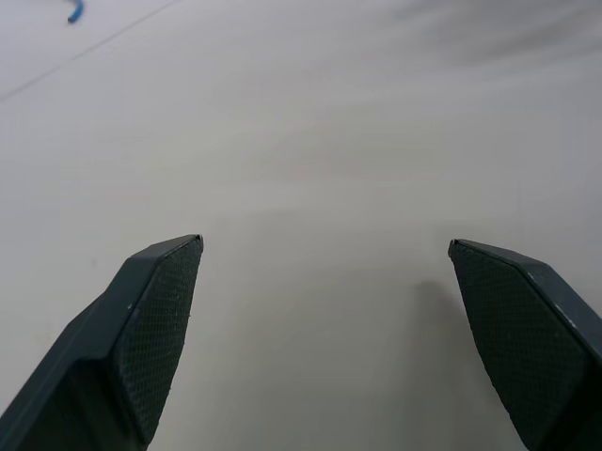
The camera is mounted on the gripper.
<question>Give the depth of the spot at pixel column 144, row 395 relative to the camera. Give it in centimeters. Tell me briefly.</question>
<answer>Roughly 6.4 cm.</answer>
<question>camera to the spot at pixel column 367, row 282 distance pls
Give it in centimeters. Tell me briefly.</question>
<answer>Approximately 11.2 cm.</answer>
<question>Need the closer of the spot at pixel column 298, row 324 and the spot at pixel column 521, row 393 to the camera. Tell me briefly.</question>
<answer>the spot at pixel column 521, row 393</answer>
